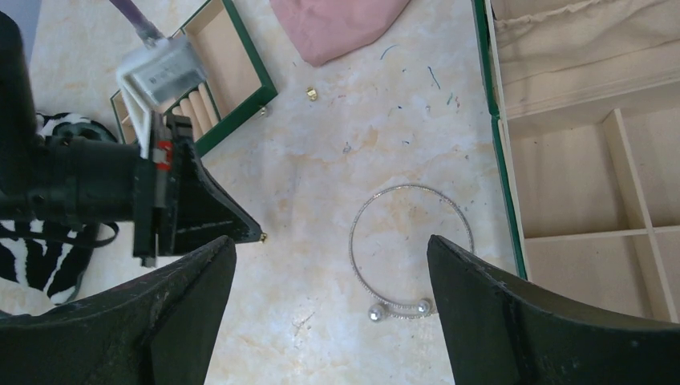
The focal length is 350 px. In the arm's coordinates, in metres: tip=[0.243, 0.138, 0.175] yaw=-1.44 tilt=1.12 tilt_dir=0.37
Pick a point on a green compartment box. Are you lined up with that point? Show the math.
Green compartment box: at (499, 160)
Where the gripper would land if lowered vertically: (416, 253)
Offset right in the image ≈ 0.069 m
Offset up in the image ≈ 0.058 m
Image right, in the arm's axes = (cos(yaw), sin(yaw)) = (cos(-1.44), sin(-1.44)) = (0.130, -0.991)
Image up, in the arm's axes = (-sin(yaw), cos(yaw)) = (0.991, 0.130)
Move = offset right × image right + offset up × image up = 0.069 × (0.130, -0.991) + 0.058 × (0.991, 0.130) = (0.066, -0.061) m
New position = tip + move = (0.243, 0.138) + (0.066, -0.061) = (0.309, 0.077) m
Length of the move = √(0.066² + (-0.061)²) = 0.090 m
Lined up (within 0.02 m)? 0.090 ≥ 0.02, so no
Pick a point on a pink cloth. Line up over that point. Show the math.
Pink cloth: at (337, 24)
Where the gripper would land if lowered vertically: (416, 253)
Offset right in the image ≈ -0.063 m
Offset up in the image ≈ 0.223 m
Image right, in the arm's axes = (cos(yaw), sin(yaw)) = (cos(-1.44), sin(-1.44)) = (0.130, -0.991)
Image up, in the arm's axes = (-sin(yaw), cos(yaw)) = (0.991, 0.130)
Move = offset right × image right + offset up × image up = -0.063 × (0.130, -0.991) + 0.223 × (0.991, 0.130) = (0.213, 0.091) m
New position = tip + move = (0.243, 0.138) + (0.213, 0.091) = (0.456, 0.229) m
Length of the move = √(0.213² + 0.091²) = 0.232 m
Lined up already (within 0.02 m)? 0.232 ≥ 0.02, so no
